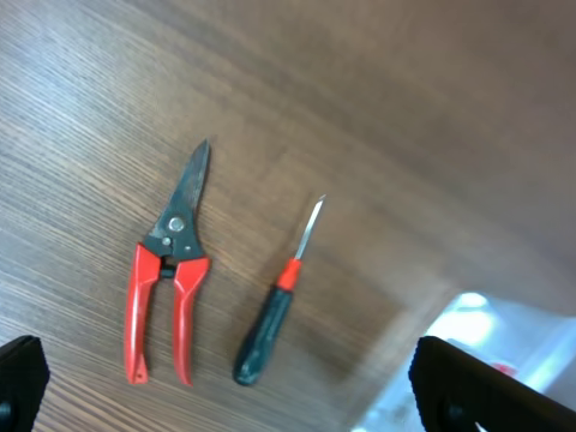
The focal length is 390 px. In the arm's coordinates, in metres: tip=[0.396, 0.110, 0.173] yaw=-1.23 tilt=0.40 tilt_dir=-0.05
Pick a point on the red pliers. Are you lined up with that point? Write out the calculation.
Red pliers: pixel (172, 257)
Spot straight below the gripper: (190, 243)
Error right in the picture ≈ -0.013 m
Error up in the picture ≈ -0.010 m
Picture right, in the arm's axes = (cos(yaw), sin(yaw)) = (cos(-1.23), sin(-1.23)) = (0.334, -0.942)
Picture up, in the arm's axes = (-sin(yaw), cos(yaw)) = (0.942, 0.334)
Move = error right · picture right + error up · picture up = -0.013 · (0.334, -0.942) + (-0.010) · (0.942, 0.334) = (-0.014, 0.009) m
Target = tip + move = (0.396, 0.110) + (-0.014, 0.009) = (0.382, 0.119) m
Length of the move = √((-0.014)² + 0.009²) = 0.017 m
Lined up (within 0.02 m)? 0.017 < 0.02, so yes
